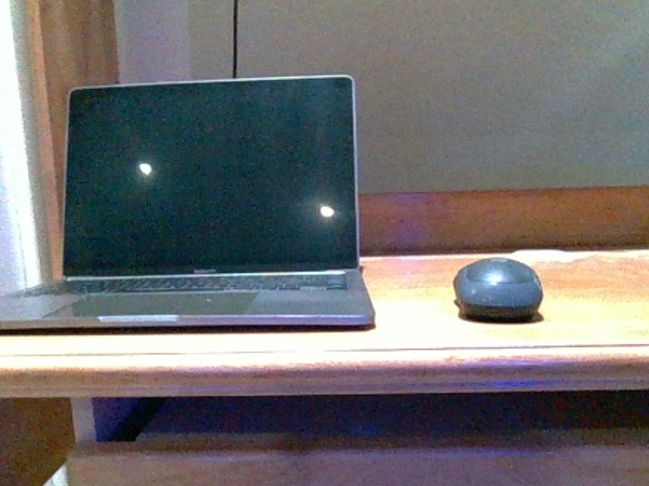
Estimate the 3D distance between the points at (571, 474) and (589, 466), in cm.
1.5
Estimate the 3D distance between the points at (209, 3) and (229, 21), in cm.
5.9
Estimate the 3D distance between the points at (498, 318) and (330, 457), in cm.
15.2
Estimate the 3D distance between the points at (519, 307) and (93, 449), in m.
0.305
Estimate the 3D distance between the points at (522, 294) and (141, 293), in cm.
32.3
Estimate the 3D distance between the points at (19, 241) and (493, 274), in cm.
64.4
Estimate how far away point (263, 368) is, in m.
0.340
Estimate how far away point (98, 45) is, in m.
0.753
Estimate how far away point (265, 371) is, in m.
0.343
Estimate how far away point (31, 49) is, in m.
0.616
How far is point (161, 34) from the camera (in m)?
0.902
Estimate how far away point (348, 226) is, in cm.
60.8
